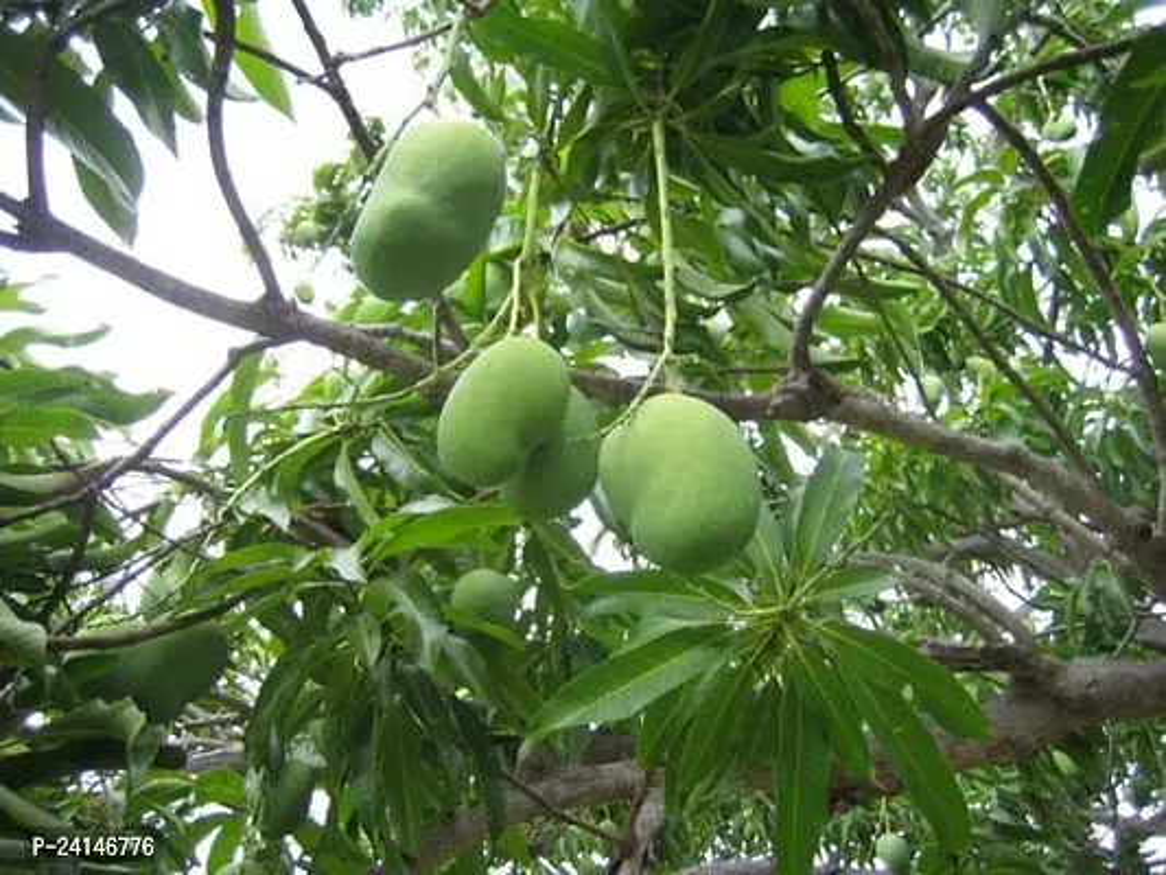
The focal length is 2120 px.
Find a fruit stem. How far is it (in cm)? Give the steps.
Pixel: (668, 274)
Opposite edges: (631, 416), (661, 117)
Apparent size = sqrt((661 - 631)**2 + (416 - 117)**2) = 301 px
Real size ~ 14.8 cm
Depth = focal length * real size / apparent size = 2120 * 14.8 / 301 = 104.2 cm
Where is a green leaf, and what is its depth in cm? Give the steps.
Pixel: (628, 681)
Opposite edges: (528, 731), (727, 633)
Apparent size = sqrt((727 - 528)**2 + (731 - 633)**2) = 222 px
Real size ~ 13.3 cm
Depth = focal length * real size / apparent size = 2120 * 13.3 / 222 = 127.0 cm
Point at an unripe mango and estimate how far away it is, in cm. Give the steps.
Pixel: (429, 208)
Opposite edges: (377, 294), (480, 127)
Apparent size = sqrt((480 - 377)**2 + (294 - 127)**2) = 196 px
Real size ~ 9.6 cm
Depth = focal length * real size / apparent size = 2120 * 9.6 / 196 = 103.8 cm
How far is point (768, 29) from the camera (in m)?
1.202
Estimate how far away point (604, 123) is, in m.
1.251
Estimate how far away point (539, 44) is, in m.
1.176
